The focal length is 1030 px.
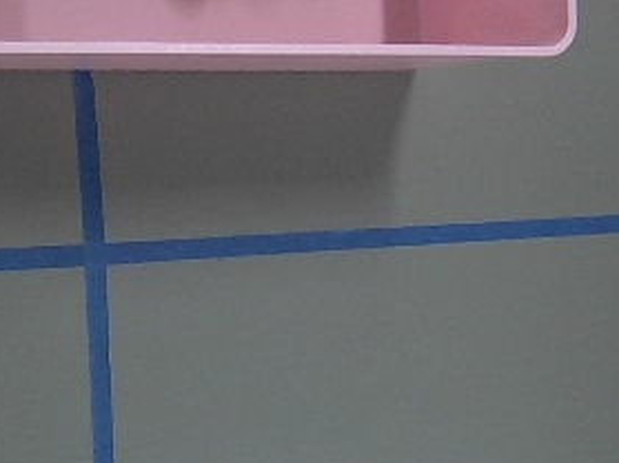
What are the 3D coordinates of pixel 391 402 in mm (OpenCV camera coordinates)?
(41, 87, 526)

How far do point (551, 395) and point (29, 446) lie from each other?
283 mm

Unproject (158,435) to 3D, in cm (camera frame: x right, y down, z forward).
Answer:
(-7.0, 9.5, 47.1)

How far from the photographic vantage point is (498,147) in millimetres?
555

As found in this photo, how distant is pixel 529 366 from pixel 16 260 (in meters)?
0.280

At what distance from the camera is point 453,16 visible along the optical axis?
512 mm

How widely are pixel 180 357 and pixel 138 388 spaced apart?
0.025m

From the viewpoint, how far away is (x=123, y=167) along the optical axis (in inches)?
18.24

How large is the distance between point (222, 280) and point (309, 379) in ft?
0.221

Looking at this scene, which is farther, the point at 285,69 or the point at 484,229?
the point at 484,229

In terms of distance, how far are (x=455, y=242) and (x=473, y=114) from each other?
0.221 feet

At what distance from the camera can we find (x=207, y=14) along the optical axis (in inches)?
18.93

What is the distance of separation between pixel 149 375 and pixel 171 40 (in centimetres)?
15.4

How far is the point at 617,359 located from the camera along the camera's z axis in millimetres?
591

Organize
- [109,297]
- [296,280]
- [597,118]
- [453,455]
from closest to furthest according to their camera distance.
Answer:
[109,297], [296,280], [453,455], [597,118]

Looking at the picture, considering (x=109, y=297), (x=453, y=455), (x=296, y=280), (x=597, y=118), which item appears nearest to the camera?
(x=109, y=297)

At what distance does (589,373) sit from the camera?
583 mm

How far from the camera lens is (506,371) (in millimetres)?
558

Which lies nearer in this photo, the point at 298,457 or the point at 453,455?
the point at 298,457

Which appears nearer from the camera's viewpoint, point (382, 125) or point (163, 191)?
point (163, 191)

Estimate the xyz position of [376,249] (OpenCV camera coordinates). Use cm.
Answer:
(3.3, 0.9, 52.2)

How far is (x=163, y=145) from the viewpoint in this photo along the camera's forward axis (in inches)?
18.59

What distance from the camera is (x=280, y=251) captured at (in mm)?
499
